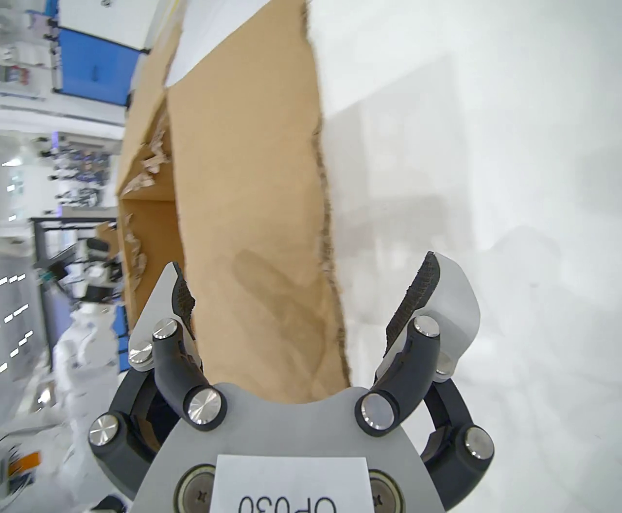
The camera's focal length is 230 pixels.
**Question:** What's the spatial distance between the surface at (525, 301) and the surface at (410, 168)?
**Answer:** 0.134 m.

**Question:** how far away is the surface at (410, 168) from the camera in this shot
**Answer:** 0.200 m.

**Question:** what is distance of the surface at (525, 301) to the camera
**Answer:** 0.151 m.

**Question:** For the surface at (371, 358) and the surface at (406, 170), whose distance to the camera is larger?
**Answer:** The surface at (371, 358).

**Question:** I'm wondering how far the surface at (371, 358) is from the surface at (121, 218).
**Answer:** 0.453 m.

**Question:** Tell me the distance from the viewpoint to the surface at (524, 354).
**Answer:** 0.153 m.

